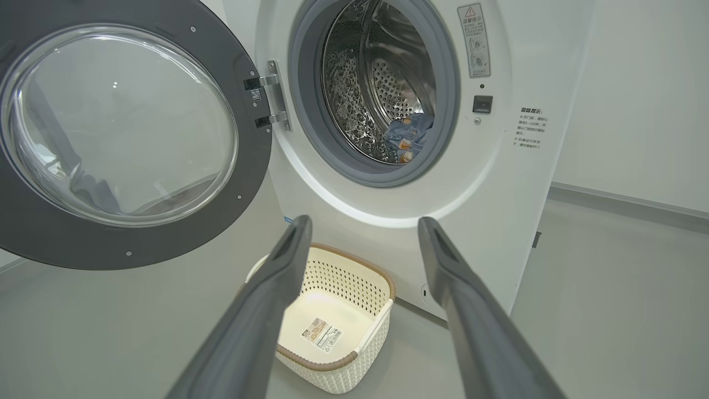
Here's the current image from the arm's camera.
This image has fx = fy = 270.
- I'm trying to tell which is farther from the camera, point [155, 125] or point [620, 83]. Answer in a sentence.
- When point [155, 125] and point [620, 83] are compared by camera distance, the farther is point [620, 83].
- Which lies at the greater depth: point [289, 110] or point [44, 90]? Answer in a sentence.
- Measured from the camera, the farther of point [289, 110] and point [44, 90] is point [289, 110].
- Which is farther from the spot the photo was taken from, point [148, 60] or point [137, 308]? Answer in a sentence.
- Given point [148, 60] and point [137, 308], the farther one from the lens is point [137, 308].
- What's the distance between point [137, 308] and point [148, 60] (centimeters)? Answer in a sentence.
- Measured in 3D, the distance from point [137, 308] to point [148, 60] is 63.5 centimeters.
